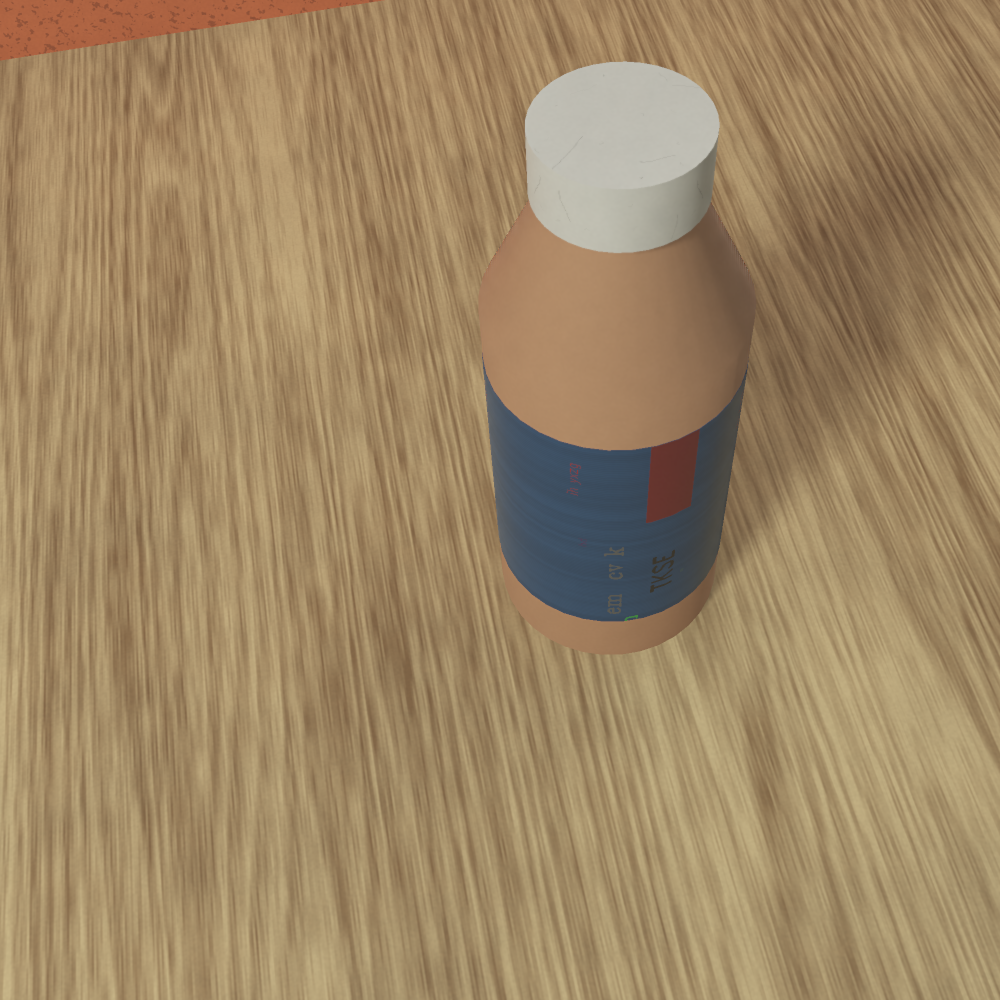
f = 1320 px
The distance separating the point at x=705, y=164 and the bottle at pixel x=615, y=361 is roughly 1.4 in.
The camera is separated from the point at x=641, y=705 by 11.3 in.
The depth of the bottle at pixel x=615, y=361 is 8.6 in.
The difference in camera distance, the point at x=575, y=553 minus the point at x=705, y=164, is 2.4 in.
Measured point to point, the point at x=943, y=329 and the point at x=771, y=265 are 1.9 in apart.
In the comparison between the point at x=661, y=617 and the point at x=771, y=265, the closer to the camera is the point at x=661, y=617.
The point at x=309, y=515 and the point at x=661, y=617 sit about 3.6 in from each other.
